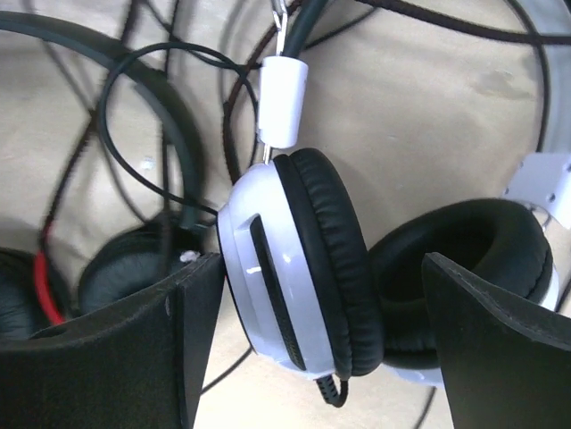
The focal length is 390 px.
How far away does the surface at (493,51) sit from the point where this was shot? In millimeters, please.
196 millimeters
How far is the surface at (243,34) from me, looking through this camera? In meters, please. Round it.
0.19 meters
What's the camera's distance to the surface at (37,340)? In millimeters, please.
71 millimeters
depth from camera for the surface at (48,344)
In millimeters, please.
67 millimeters
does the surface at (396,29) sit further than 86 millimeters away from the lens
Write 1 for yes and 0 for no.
1
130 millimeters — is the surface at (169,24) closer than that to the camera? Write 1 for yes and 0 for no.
0
